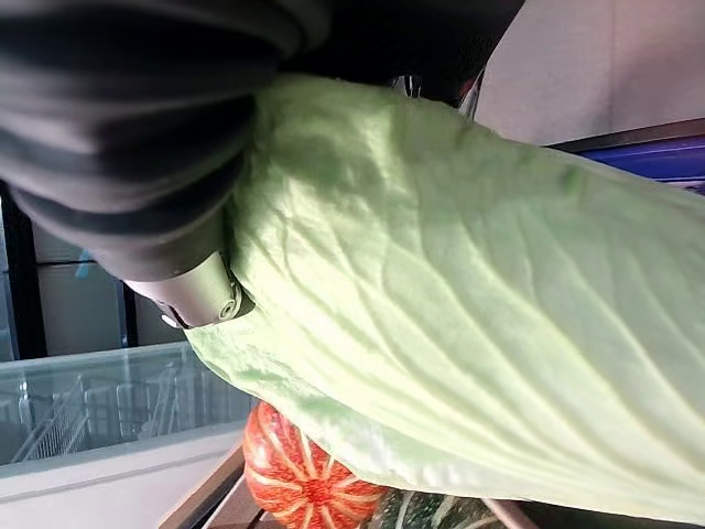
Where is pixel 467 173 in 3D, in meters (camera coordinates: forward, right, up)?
(0.082, 0.031, 0.025)

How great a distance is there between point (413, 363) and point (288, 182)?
0.054 m

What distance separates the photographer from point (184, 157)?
5.7cm

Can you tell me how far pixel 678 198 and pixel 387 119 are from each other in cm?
6.6

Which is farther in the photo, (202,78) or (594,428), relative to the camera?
(594,428)

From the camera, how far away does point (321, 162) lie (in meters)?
0.081

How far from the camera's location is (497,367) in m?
0.085

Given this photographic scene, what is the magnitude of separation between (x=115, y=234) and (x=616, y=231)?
0.329 feet

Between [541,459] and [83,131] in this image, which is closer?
[83,131]

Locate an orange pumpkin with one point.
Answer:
[308, 485]

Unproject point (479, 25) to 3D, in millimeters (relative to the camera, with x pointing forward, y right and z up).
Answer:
(70, 29, 51)

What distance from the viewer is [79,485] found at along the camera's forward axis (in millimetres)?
746

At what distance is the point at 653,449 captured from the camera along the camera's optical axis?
0.080 meters

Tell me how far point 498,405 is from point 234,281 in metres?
0.076

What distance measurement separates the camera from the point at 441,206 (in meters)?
0.082

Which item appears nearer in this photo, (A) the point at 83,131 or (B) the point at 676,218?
(A) the point at 83,131

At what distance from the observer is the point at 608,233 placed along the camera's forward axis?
0.248ft

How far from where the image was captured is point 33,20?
0.112 ft
